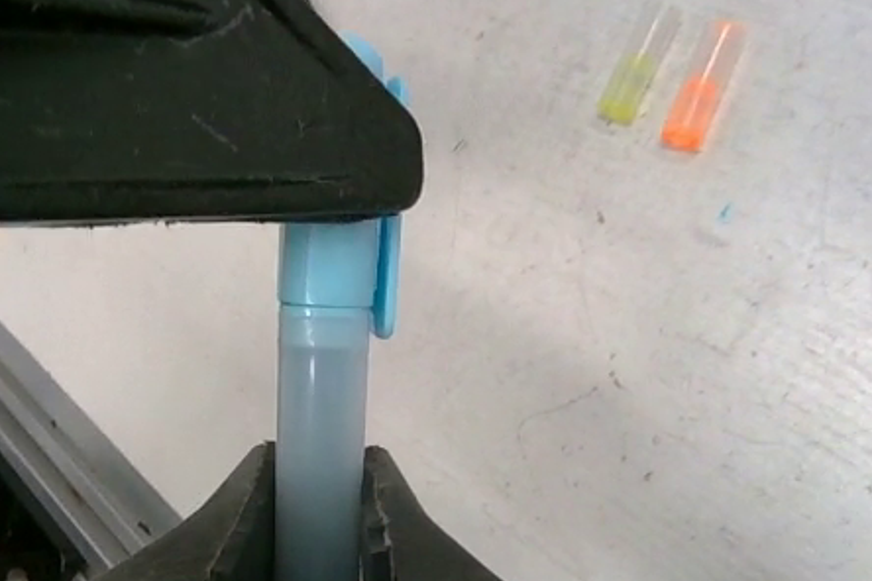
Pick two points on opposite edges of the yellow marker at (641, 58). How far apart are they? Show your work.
Physical span: about 4.2 cm
Edges: (611, 120), (665, 9)
Apparent span = sqrt((665 - 611)^2 + (120 - 9)^2) = 123 px
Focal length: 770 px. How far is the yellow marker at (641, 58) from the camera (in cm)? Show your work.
Distance from the camera = focal length * physical span / apparent span = 770 * 4.2 / 123 = 26.3 cm
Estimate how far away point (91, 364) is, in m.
0.41
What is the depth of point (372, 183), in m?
0.10
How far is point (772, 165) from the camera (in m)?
0.24
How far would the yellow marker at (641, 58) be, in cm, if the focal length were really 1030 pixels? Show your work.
Distance from the camera = focal length * physical span / apparent span = 1030 * 4.2 / 123 = 35.2 cm
